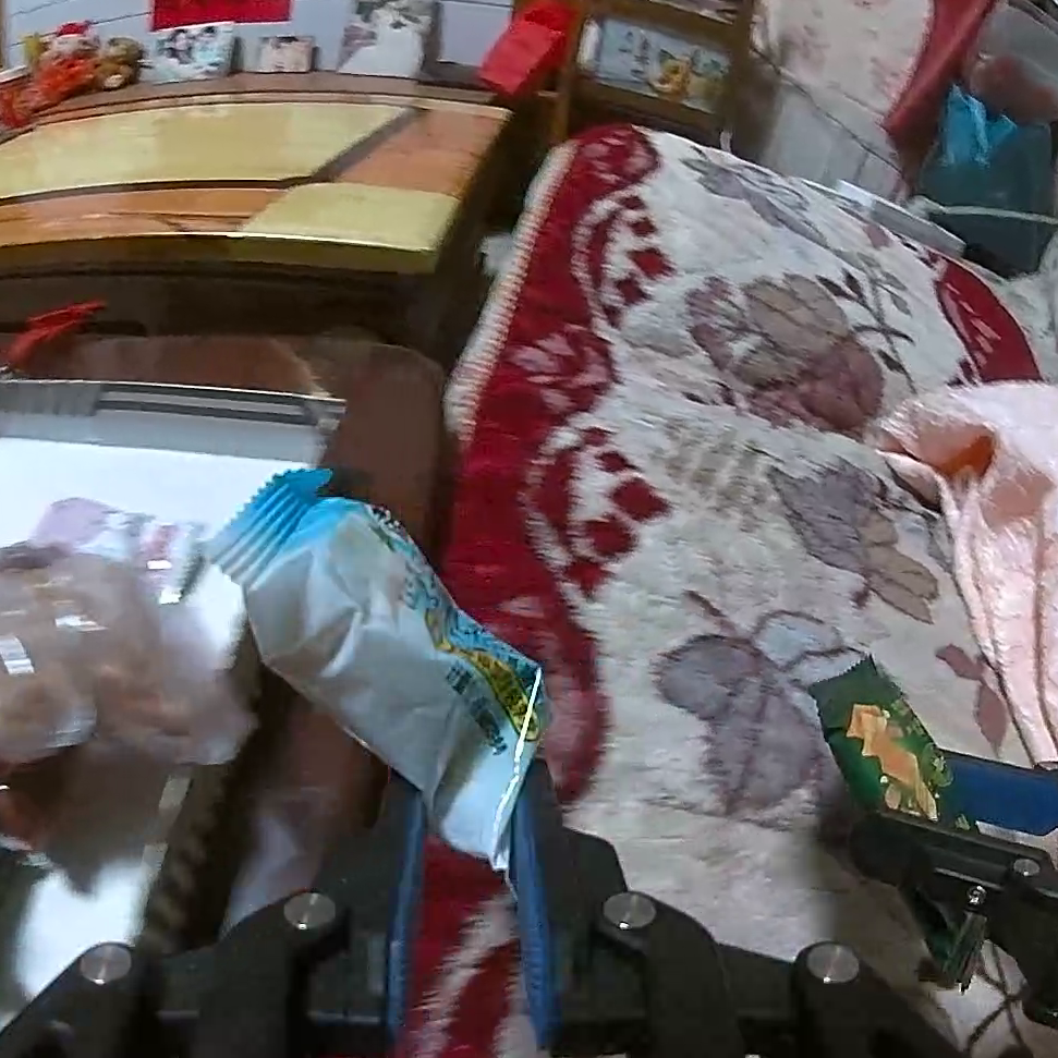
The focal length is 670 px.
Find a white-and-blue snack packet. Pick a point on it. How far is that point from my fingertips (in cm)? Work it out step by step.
Where the fingertips would meet: at (464, 785), depth ≈ 13.1 cm
White-and-blue snack packet: at (351, 612), depth ≈ 9.5 cm
Ahead = object depth - fingertip depth = 9.5 - 13.1 = -3.6 cm
Right of the fingertips ≈ -1.6 cm
Down from the fingertips ≈ -3.4 cm
Total distance = sqrt(ahead^2 + right^2 + down^2) = sqrt((-3.6)^2 + (-1.6)^2 + (-3.4)^2) = 5.2 cm
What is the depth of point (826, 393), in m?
0.434
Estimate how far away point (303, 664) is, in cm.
9.7
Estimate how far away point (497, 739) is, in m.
0.110
